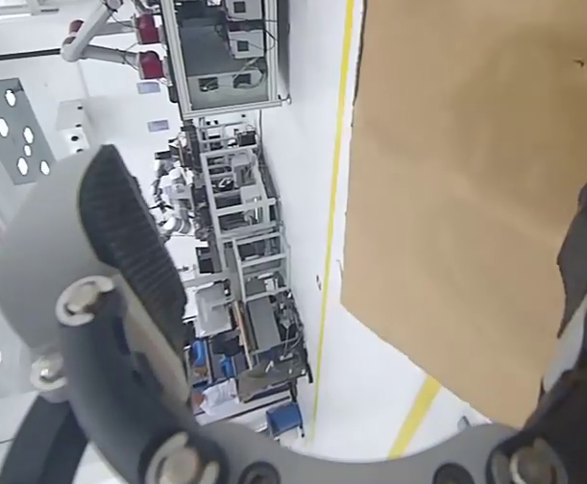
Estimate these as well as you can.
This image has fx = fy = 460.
[request] closer one? pixel (1, 78) / pixel (184, 210)
[reply] pixel (184, 210)
[request] Could you estimate how much farther pixel (86, 108) is from the camera than pixel (180, 36)?
[reply] 3.59m
[request] Pixel (241, 236): less than 3m from camera?
[reply] no
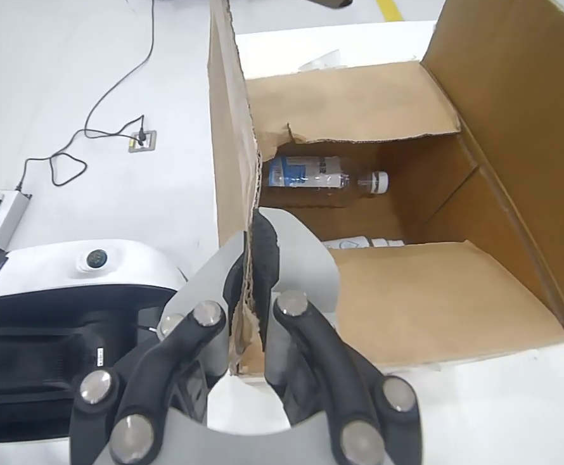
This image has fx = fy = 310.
[request] closer one? pixel (134, 182) / pixel (488, 245)
[reply] pixel (488, 245)
[request] Could you estimate how much farther pixel (96, 108) is from the camera than pixel (533, 381)?
[reply] 1.02m
[request] Pixel (96, 114): less than 0.75m from camera?
[reply] no
